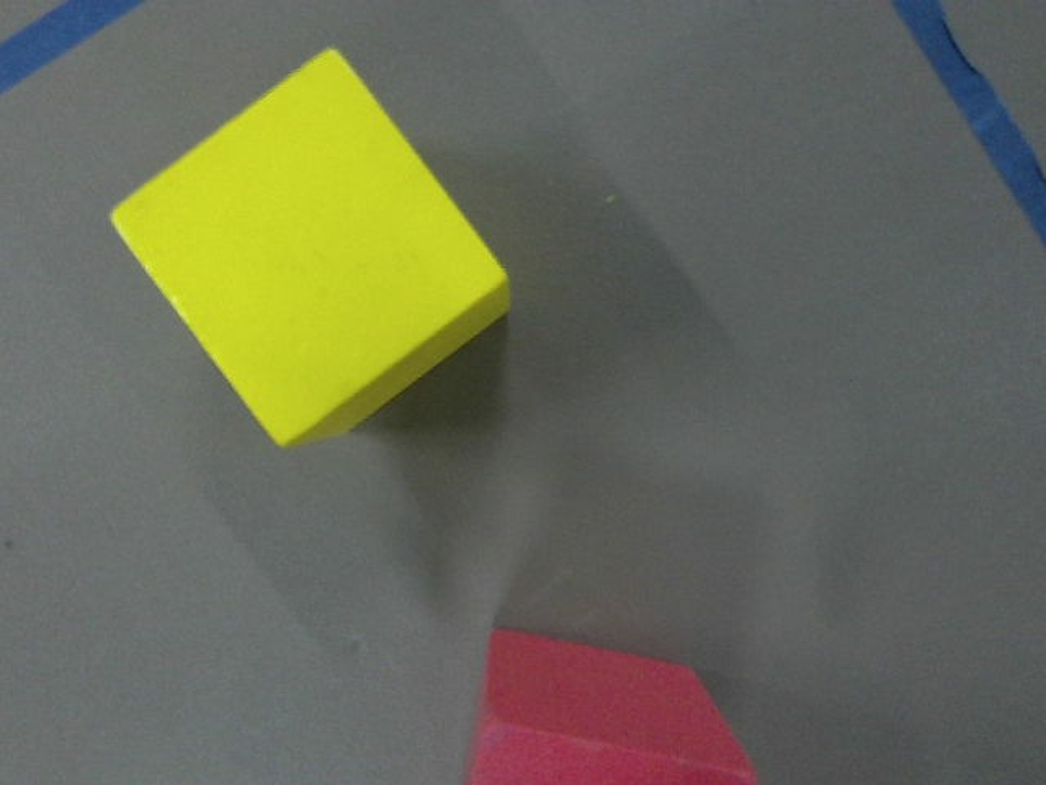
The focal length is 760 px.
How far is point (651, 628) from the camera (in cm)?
19.2
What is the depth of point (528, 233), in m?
0.189
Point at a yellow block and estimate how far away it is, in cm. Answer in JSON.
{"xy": [303, 241], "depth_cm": 13.1}
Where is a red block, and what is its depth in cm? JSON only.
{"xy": [572, 715], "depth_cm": 14.2}
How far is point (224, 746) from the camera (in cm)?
19.0
